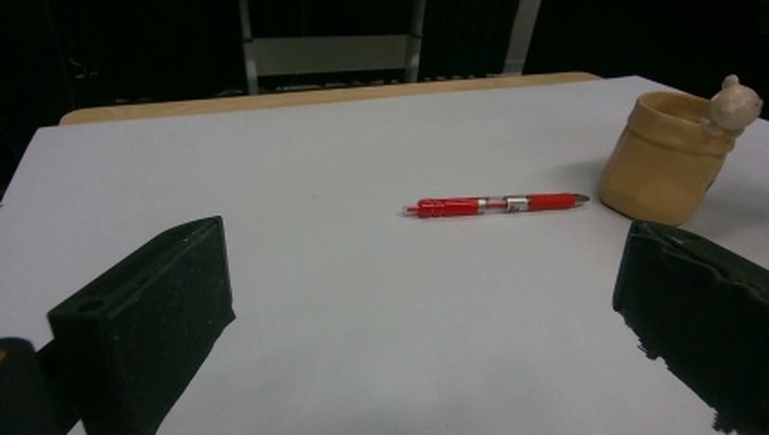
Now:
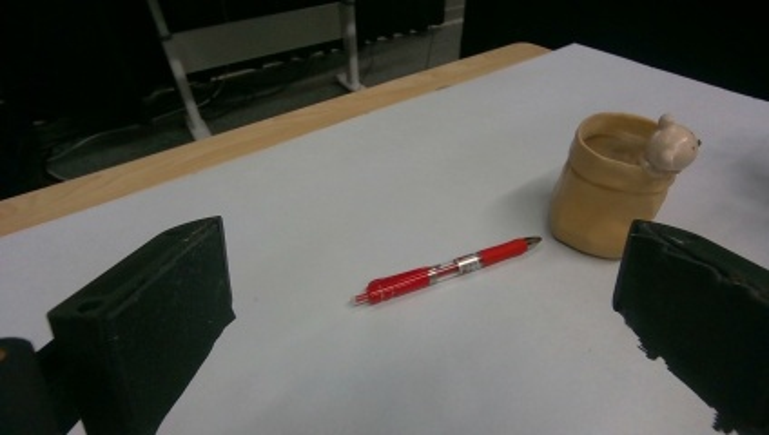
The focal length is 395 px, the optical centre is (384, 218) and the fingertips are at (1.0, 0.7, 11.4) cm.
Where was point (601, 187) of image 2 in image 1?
[657, 145]
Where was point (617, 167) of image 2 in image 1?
[676, 124]
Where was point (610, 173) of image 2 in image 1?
[668, 129]
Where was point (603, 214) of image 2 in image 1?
[656, 174]
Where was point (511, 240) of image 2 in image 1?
[561, 193]
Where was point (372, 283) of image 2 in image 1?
[423, 200]
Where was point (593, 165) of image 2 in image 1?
[652, 123]
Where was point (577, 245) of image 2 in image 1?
[623, 209]
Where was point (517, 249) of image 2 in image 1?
[565, 202]
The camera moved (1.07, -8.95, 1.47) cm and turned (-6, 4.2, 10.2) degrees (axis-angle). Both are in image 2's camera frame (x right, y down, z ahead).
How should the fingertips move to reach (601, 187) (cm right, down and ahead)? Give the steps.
In image 1: (657, 145)
Lens distortion: small
Without the rotation = (657, 145) rotated by (6, -4.2, -10.2) degrees = (604, 61)
Parallax in y = 61 − 187 = -126 px
Pixels from centre = 61 − 218 = -157 px
Depth = (focal length × move down − pixels from centre × move ahead) ÷ parallax = (395 × (-8.95) − (-157) × 1.47) ÷ (-126) = (-3535.25 − (-230.79)) ÷ (-126) = -3304.46 ÷ (-126) = 26.2 cm
Right of the camera = (x − centre x) × depth ÷ focal length = (601 − 384) × 26.2 ÷ 395 = 14.4 cm
Down from the camera = (y − centre y) × depth ÷ focal length = (187 − 218) × 26.2 ÷ 395 = -2.1 cm
Offset = (right, down, depth) − fingertips = (14.4, -2.1, 26.2) − (1.0, 0.7, 11.4) = (13.4, -2.8, 14.8) cm
If I closed now, would that point be between the fingertips? no
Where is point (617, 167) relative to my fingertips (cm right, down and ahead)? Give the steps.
In image 1: (676, 124)
Lens distortion: small
Without the rotation = (676, 124) rotated by (6, -4.2, -10.2) degrees = (619, 37)
Parallax in y = 37 − 167 = -130 px
Pixels from centre = 37 − 218 = -181 px
Depth = (focal length × move down − pixels from centre × move ahead) ÷ parallax = (395 × (-8.95) − (-181) × 1.47) ÷ (-130) = (-3535.25 − (-266.07)) ÷ (-130) = -3269.18 ÷ (-130) = 25.1 cm
Right of the camera = (x − centre x) × depth ÷ focal length = (617 − 384) × 25.1 ÷ 395 = 14.8 cm
Down from the camera = (y − centre y) × depth ÷ focal length = (167 − 218) × 25.1 ÷ 395 = -3.2 cm
Offset = (right, down, depth) − fingertips = (14.8, -3.2, 25.1) − (1.0, 0.7, 11.4) = (13.8, -3.9, 13.7) cm
If I closed now, would that point be between the fingertips? no
